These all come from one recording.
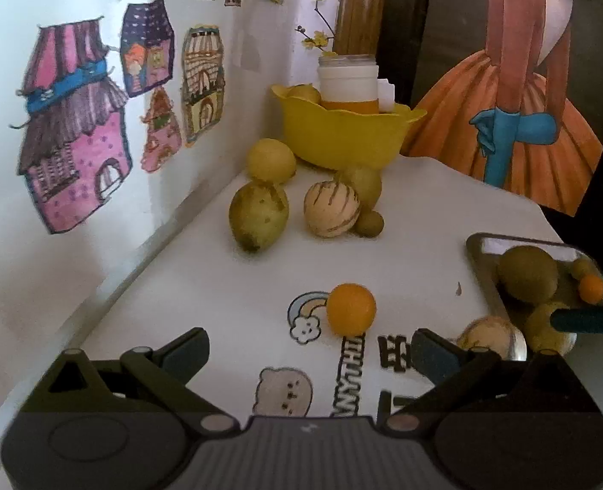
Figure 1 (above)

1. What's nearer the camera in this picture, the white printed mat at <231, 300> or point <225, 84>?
the white printed mat at <231, 300>
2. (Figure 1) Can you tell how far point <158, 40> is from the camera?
16.3 cm
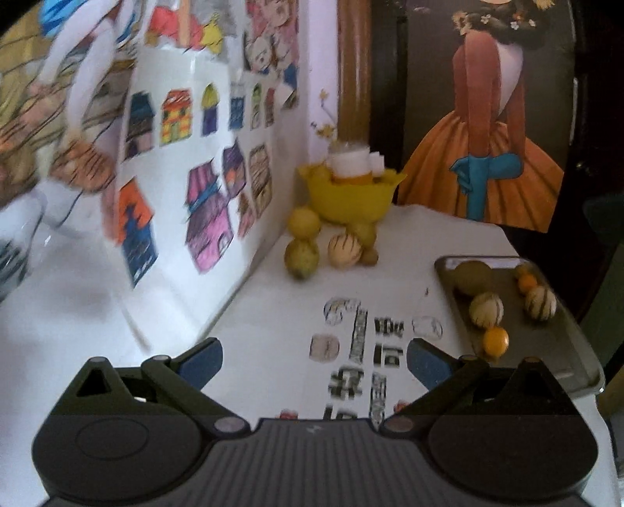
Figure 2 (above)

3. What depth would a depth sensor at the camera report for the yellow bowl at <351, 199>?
51.2 cm
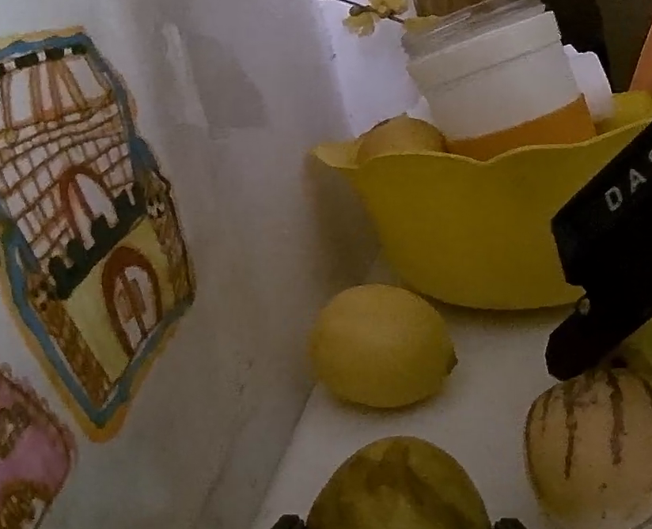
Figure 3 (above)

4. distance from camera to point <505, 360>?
25.8 cm
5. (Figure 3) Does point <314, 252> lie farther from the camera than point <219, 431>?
yep
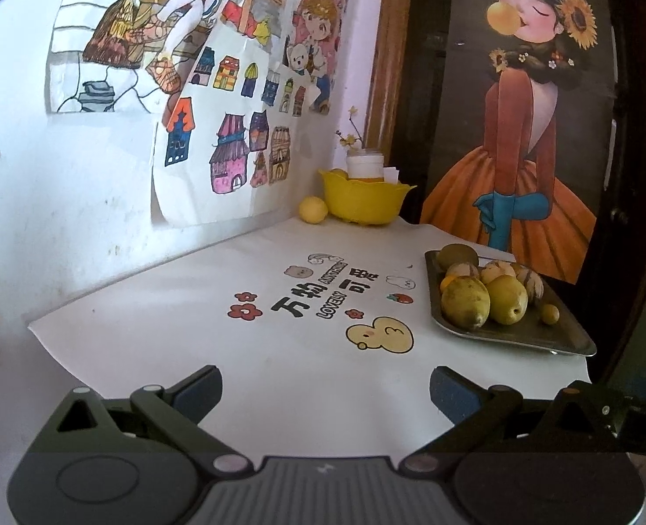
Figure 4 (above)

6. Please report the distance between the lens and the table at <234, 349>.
23.3 cm
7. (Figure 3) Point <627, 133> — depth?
21.2 cm
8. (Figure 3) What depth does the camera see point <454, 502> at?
12.6 cm
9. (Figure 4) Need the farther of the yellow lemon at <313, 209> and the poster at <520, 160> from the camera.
the poster
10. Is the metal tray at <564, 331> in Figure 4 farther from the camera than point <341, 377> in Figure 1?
yep
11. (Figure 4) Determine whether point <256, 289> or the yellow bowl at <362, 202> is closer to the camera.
point <256, 289>
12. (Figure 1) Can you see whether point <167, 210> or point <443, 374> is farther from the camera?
point <167, 210>
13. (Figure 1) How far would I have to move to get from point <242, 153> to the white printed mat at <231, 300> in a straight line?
22.0 cm
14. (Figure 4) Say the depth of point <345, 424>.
17.8 cm
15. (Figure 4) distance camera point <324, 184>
71.8 cm
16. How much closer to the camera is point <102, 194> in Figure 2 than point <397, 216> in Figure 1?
19.6 cm
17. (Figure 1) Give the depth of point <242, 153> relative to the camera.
37.6 cm
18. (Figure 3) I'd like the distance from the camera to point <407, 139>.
30.9 cm
